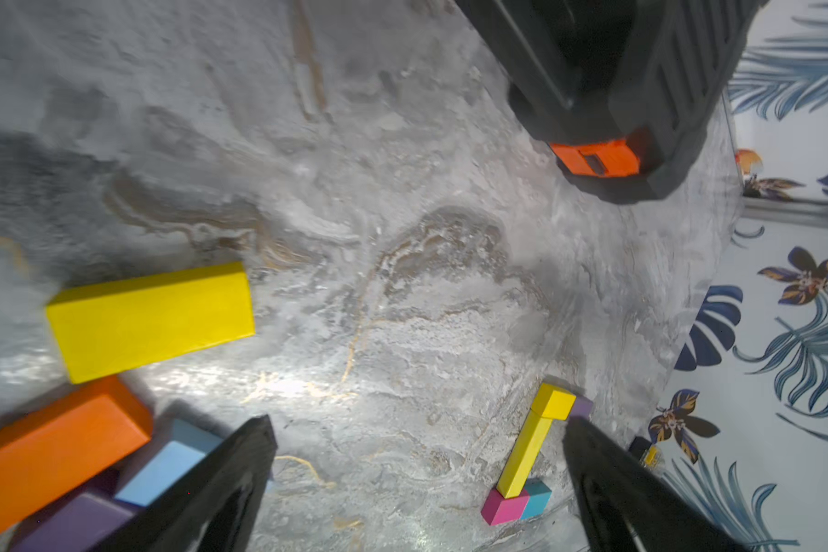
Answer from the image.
The short yellow block located at (552, 403), relative to the gripper: left side or right side?
right
if the hand moves 22 centimeters straight ahead, does it still fall short of the magenta block located at (500, 510)
Answer yes or no.
no
how do i move the hand so it points straight at the magenta block located at (500, 510), left/right and up/down
A rough figure will do.
right 9 centimeters and down 28 centimeters
Could you work out how far sideways the hand must move to line up with the purple block located at (83, 516)? A rough figure will do.
left 13 centimeters
How deep is the short yellow block located at (552, 403) relative to the fingertips, in the gripper's pointing direction? A rough figure will do.
17 centimeters
what is distance of the purple block located at (83, 516) to the camera
A rough figure will do.
12 centimeters
